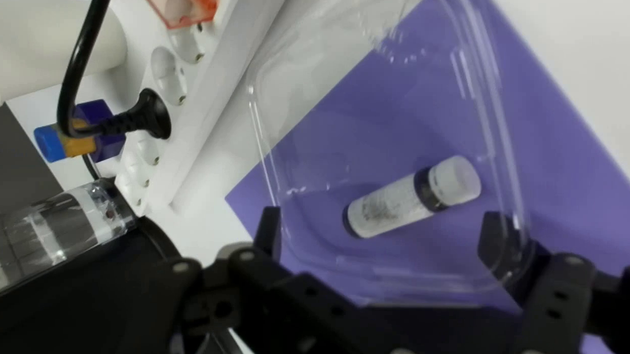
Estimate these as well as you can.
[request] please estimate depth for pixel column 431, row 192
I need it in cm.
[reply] 17.8 cm.
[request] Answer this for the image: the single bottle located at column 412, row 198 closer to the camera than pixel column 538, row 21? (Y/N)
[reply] N
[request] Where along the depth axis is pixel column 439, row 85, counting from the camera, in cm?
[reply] Pixel column 439, row 85 sits about 18.2 cm away.
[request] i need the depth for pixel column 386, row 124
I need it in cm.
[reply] Estimated at 20.8 cm.
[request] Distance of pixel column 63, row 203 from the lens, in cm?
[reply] It's 45.2 cm away.
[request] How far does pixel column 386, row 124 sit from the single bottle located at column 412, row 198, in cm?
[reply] roughly 4.7 cm
